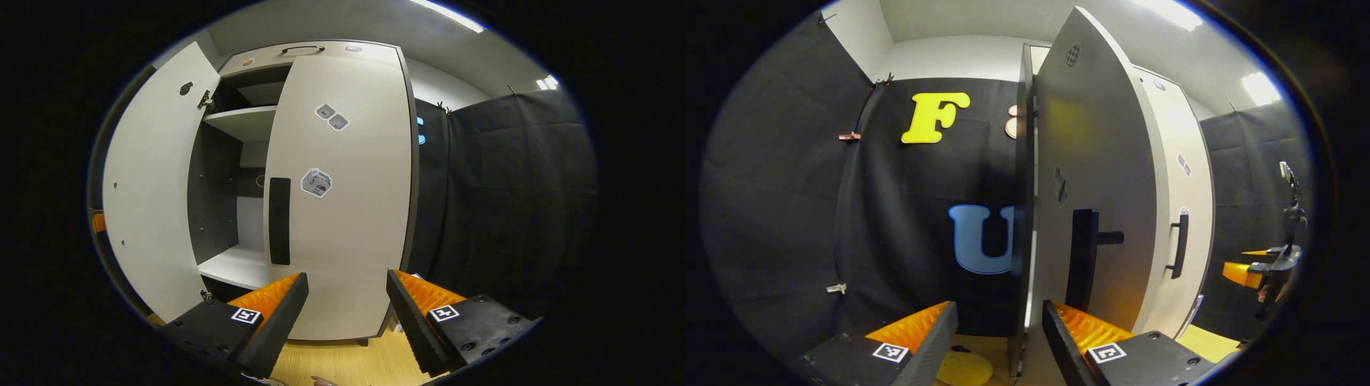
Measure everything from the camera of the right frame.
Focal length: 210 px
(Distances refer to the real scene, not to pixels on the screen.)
[INFO] Distance (pixel (x=888, y=197), pixel (x=856, y=254)): 12.0 inches
[INFO] pixel (x=874, y=255) depth value: 23.7 inches
[INFO] d(pixel (x=923, y=116), pixel (x=897, y=96)): 8.9 inches
[INFO] pixel (x=888, y=197) distance from viewpoint: 26.1 inches
[INFO] d(pixel (x=874, y=255), pixel (x=883, y=178)): 14.3 inches
[INFO] pixel (x=856, y=254)/pixel (x=923, y=116) farther from lens: pixel (x=923, y=116)
